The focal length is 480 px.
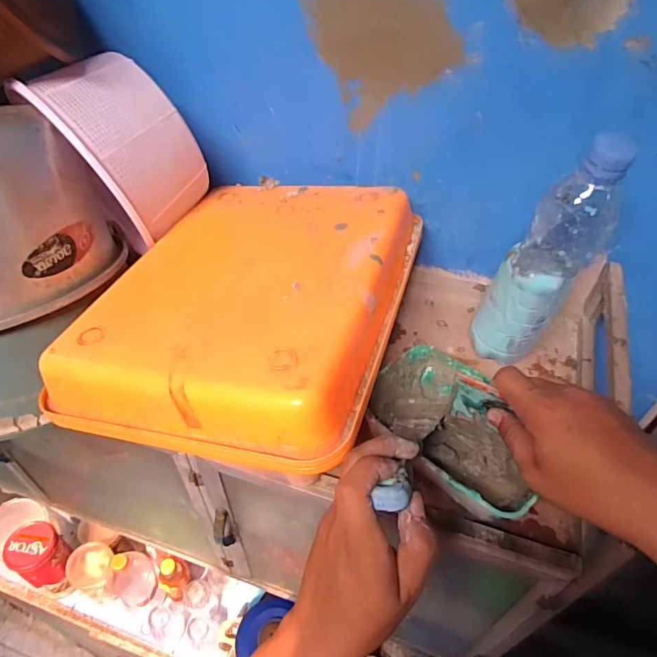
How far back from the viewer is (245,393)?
31.7 centimetres

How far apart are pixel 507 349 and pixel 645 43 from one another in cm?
27.0

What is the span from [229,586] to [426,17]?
106.6 centimetres

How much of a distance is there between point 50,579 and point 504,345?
1.02 metres

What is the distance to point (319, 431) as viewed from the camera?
317mm

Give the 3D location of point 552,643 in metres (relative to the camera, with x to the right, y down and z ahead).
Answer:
(0.420, 0.593, 0.890)

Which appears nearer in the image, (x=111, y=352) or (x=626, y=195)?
(x=111, y=352)

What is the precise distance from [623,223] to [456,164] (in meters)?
0.18

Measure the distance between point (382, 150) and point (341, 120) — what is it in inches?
2.09

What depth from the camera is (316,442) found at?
318 mm

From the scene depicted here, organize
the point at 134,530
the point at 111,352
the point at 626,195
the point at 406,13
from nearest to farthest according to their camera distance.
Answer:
the point at 111,352
the point at 406,13
the point at 626,195
the point at 134,530

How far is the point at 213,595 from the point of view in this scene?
1009mm

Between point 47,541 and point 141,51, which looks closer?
point 141,51

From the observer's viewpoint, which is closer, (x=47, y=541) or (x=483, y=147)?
(x=483, y=147)

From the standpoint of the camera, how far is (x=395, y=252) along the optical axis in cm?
47.6

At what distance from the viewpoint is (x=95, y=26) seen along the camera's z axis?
0.54 metres

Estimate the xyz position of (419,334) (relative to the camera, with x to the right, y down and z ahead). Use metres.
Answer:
(0.104, 0.008, 0.566)

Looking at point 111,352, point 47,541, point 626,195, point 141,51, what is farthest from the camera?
point 47,541

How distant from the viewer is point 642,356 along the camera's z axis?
0.60 metres

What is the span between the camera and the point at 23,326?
414 mm

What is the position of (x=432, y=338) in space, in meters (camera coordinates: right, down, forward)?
(0.119, 0.013, 0.562)

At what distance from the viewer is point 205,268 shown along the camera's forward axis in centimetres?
44.9

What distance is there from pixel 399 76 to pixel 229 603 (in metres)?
1.04
